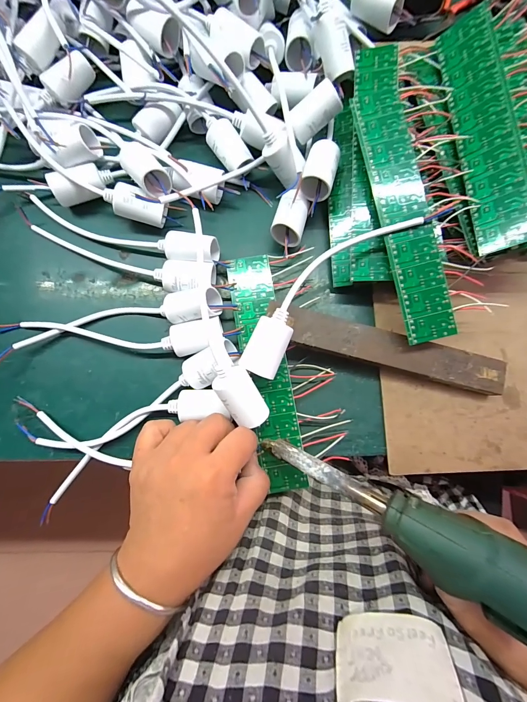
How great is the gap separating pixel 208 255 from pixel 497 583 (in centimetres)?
28.0

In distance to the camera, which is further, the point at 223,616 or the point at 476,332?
the point at 476,332

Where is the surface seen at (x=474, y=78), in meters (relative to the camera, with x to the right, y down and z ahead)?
(0.172, -0.222, 0.251)

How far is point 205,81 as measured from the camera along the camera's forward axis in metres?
0.29

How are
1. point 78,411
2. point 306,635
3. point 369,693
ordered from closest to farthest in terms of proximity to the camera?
point 369,693 < point 306,635 < point 78,411

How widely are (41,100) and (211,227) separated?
190 mm

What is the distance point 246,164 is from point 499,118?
8.03 inches

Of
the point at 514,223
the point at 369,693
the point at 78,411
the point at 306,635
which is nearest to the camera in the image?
the point at 369,693

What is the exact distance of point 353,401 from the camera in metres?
0.28

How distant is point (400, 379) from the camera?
0.28 m

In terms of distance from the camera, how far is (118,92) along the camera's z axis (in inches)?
11.27

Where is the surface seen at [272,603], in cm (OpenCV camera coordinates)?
(0.6, 15.6, 19.0)

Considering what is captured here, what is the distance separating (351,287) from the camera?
291 millimetres

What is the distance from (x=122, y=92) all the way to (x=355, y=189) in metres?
0.23

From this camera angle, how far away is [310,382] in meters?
0.28

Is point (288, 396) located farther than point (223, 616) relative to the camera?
Yes

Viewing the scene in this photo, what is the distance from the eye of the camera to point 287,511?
0.26m

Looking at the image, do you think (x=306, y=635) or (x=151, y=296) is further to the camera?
(x=151, y=296)

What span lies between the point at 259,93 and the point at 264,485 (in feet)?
1.15

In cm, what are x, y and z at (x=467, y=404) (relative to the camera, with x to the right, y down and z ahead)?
(18.2, 4.8, 27.6)

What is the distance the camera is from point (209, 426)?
0.23 meters

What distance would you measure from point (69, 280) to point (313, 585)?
0.32 meters

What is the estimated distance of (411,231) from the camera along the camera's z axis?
0.25 metres
